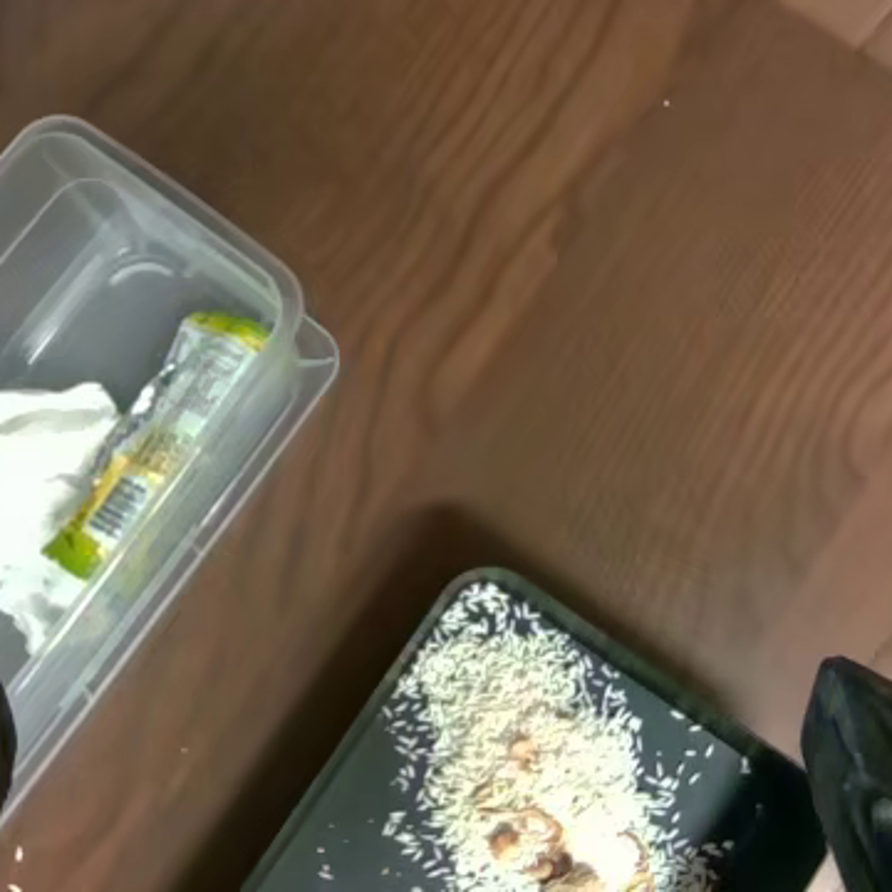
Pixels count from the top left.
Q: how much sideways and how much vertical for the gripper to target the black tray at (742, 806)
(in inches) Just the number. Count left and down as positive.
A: [-6.2, 9.0]
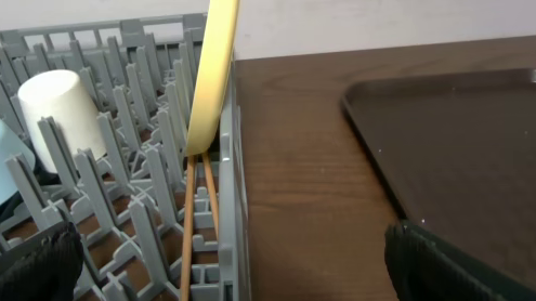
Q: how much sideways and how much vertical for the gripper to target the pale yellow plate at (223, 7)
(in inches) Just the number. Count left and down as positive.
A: [0.2, -1.3]
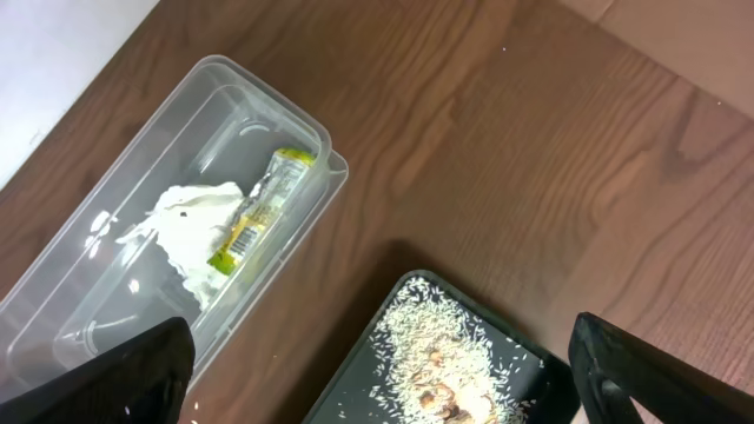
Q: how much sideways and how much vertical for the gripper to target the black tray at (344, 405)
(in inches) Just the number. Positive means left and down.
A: [1.1, 9.9]
